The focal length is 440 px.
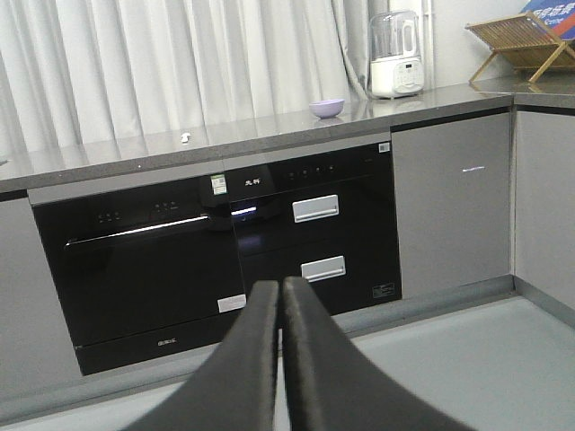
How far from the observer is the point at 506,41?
2.020 metres

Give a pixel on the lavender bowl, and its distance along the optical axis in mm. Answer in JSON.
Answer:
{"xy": [327, 108], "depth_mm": 1618}

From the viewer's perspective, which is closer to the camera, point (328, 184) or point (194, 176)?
point (194, 176)

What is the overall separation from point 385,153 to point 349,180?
160 millimetres

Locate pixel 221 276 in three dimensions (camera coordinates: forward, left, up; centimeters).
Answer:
(155.1, 19.8, -27.3)

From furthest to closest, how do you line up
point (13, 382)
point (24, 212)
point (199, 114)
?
point (199, 114), point (13, 382), point (24, 212)

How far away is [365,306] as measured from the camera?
1715 mm

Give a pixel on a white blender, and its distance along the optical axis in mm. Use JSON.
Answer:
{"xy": [394, 55], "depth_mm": 2003}

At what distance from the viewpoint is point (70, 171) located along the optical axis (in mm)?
1350

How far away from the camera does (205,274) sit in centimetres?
153.6

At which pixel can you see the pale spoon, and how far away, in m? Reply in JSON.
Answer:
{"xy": [186, 138], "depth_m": 1.605}

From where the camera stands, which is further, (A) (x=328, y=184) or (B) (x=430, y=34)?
(B) (x=430, y=34)

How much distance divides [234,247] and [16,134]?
1.132 meters

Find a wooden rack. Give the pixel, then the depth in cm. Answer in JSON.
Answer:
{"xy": [526, 40], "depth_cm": 190.0}

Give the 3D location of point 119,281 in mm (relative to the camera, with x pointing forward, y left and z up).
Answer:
(1472, 520, -275)

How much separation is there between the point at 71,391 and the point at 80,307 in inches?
13.02

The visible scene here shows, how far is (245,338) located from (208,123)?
1988 mm

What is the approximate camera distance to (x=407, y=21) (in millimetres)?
1939

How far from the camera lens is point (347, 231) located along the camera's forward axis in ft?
5.286

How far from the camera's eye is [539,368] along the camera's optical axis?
1.422m

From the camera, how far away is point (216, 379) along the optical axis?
72 mm
